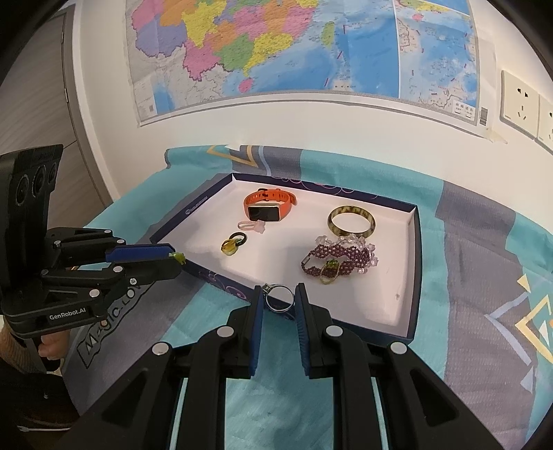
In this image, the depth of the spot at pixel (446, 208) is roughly 263 mm.
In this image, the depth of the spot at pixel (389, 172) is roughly 296 mm.
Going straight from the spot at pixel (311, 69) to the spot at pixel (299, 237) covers 276 mm.
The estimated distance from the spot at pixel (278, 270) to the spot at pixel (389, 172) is 241 mm.
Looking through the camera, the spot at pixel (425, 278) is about 186 mm away.
